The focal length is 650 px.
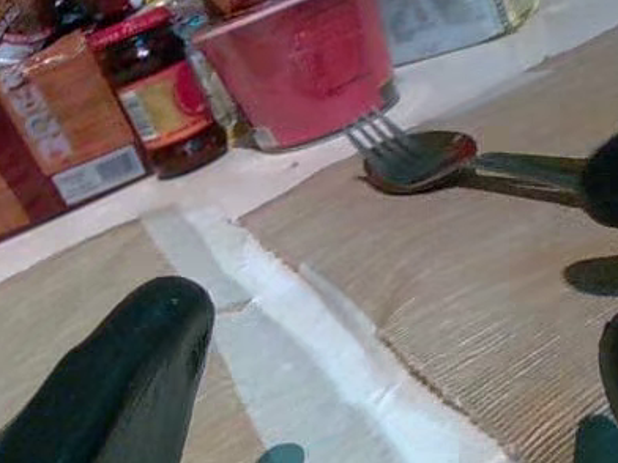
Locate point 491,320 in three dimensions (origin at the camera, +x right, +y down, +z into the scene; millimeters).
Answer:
(49, 24, 167)

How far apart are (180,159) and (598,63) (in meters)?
0.284

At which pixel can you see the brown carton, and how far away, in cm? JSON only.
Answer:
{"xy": [19, 136], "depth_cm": 48.3}

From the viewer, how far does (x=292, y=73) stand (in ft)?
1.271

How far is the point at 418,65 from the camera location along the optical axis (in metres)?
0.502

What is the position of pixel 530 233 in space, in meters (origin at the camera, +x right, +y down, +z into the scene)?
(0.070, 0.001, 0.197)

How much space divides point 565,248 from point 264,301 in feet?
0.347

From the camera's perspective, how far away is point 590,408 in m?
0.130

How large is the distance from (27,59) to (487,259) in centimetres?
39.8

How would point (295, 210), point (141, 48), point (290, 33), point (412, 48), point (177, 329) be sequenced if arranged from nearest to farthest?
point (177, 329) < point (295, 210) < point (290, 33) < point (141, 48) < point (412, 48)

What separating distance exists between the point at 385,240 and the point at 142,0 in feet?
1.134

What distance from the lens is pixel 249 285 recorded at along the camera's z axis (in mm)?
248

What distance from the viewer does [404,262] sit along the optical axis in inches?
8.43

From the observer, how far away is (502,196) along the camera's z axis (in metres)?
0.229

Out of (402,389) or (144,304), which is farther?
(402,389)

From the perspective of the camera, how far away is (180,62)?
1.508 ft

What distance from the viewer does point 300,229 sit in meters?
0.281

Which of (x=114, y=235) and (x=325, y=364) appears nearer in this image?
(x=325, y=364)
